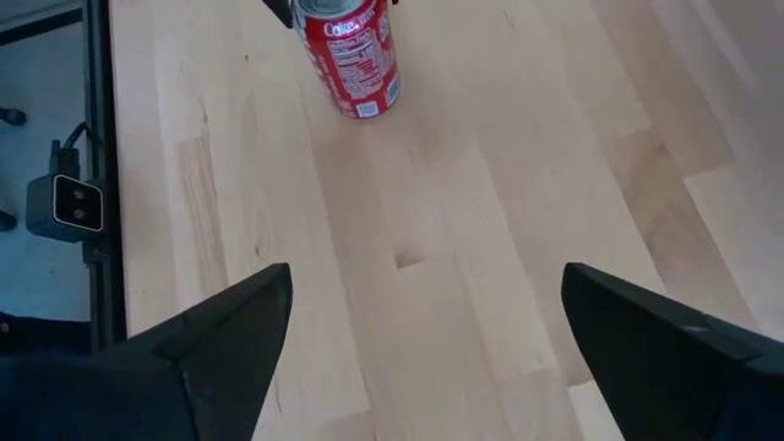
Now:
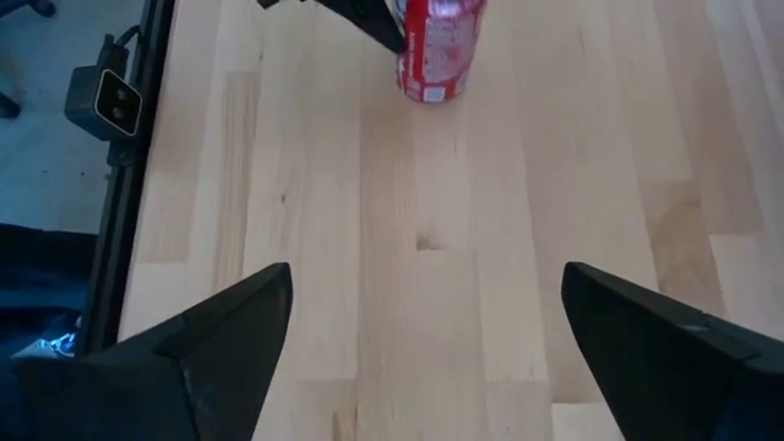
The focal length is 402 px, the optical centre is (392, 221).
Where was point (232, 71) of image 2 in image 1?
[181, 141]
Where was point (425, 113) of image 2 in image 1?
[372, 128]
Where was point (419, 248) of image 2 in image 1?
[399, 265]
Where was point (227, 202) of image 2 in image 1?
[205, 269]
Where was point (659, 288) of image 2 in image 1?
[647, 247]
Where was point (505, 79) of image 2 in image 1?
[443, 76]
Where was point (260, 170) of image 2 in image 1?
[229, 230]
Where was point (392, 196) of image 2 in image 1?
[361, 221]
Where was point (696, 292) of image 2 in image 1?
[684, 237]
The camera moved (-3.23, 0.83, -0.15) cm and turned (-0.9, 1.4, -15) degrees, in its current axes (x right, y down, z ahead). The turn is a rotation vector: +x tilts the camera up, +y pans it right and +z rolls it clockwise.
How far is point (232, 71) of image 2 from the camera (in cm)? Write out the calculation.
Match in image 1: (181, 141)
Lens distortion: small
Corrected for the turn = (181, 141) rotated by (0.9, -1.4, 15) degrees = (197, 79)
Shift in x = 197 - 232 = -35 px
Pixels from centre = 197 - 392 = -195 px
Depth = (focal length * move right - pixels from centre * move ahead) / shift = (402 * (-3.23) - (-195) * (-0.15)) / (-35) = (-1298.46 - 29.25) / (-35) = -1327.71 / (-35) = 37.9 cm
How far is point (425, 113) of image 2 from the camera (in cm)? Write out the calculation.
Match in image 1: (372, 128)
Lens distortion: small
Corrected for the turn = (372, 128) rotated by (0.9, -1.4, 15) degrees = (388, 118)
Shift in x = 388 - 425 = -37 px
Pixels from centre = 388 - 392 = -4 px
Depth = (focal length * move right - pixels from centre * move ahead) / shift = (402 * (-3.23) - (-4) * (-0.15)) / (-37) = (-1298.46 - 0.6) / (-37) = -1299.06 / (-37) = 35.1 cm
